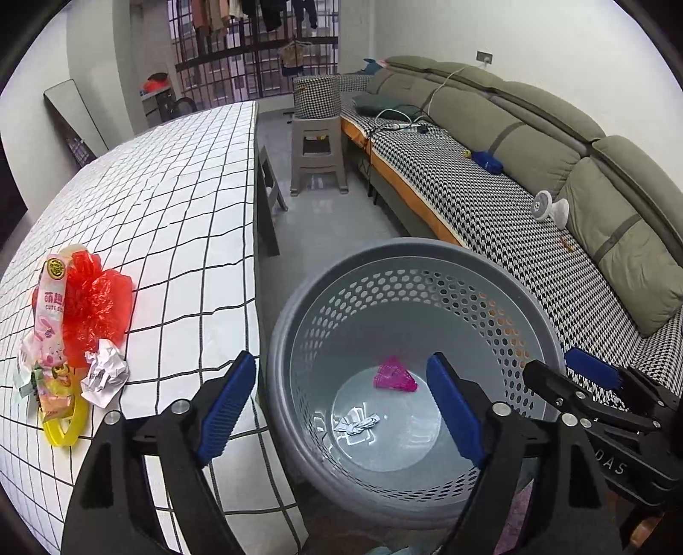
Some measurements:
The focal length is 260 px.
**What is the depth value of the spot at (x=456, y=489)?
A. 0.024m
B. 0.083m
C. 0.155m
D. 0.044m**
C

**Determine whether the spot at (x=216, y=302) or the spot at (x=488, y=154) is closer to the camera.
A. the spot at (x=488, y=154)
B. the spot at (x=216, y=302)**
B

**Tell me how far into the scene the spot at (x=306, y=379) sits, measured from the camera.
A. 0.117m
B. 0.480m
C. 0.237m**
C

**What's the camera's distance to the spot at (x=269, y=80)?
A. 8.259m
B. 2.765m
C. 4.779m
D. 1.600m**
B

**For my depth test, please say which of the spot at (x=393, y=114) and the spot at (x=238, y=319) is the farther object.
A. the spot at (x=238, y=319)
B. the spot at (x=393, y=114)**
B

